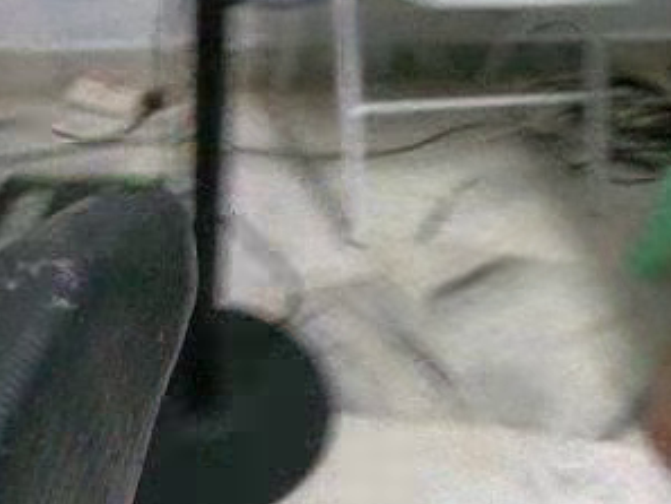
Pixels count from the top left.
1. How far back from the lens is the spot at pixel (x=534, y=446)?
A: 103.7 cm
B: 189.5 cm
C: 346.4 cm
A
2. Along the viewing direction, how far away is the spot at pixel (x=577, y=464)?
A: 102.5 cm
B: 27.4 cm
C: 14.1 cm
D: 53.0 cm
A
3. Estimate the distance that separates the spot at pixel (x=534, y=446) and the spot at pixel (x=577, y=464).
A: 5.1 cm
B: 8.7 cm
A
4. Guess how far the spot at pixel (x=193, y=152) is from the lens.
A: 80.1 cm
B: 241.8 cm
C: 139.2 cm
D: 46.1 cm
A
5. Can you tell me whether the spot at pixel (x=421, y=337) or the spot at pixel (x=132, y=229) is closer to the camera?
A: the spot at pixel (x=421, y=337)
B: the spot at pixel (x=132, y=229)
B
6. Guess how far the spot at pixel (x=23, y=213) is from the lens.
A: 53.6 cm
B: 100.9 cm
B
7. Tell me how far into the scene the spot at pixel (x=272, y=367) sits, measured from the camera.
A: 210.3 cm
B: 52.6 cm
C: 105.2 cm
C
8. I want to know how far the spot at pixel (x=421, y=337) is from the spot at pixel (x=272, y=367).
A: 19.7 cm
B: 52.0 cm
C: 32.0 cm
D: 12.1 cm
A
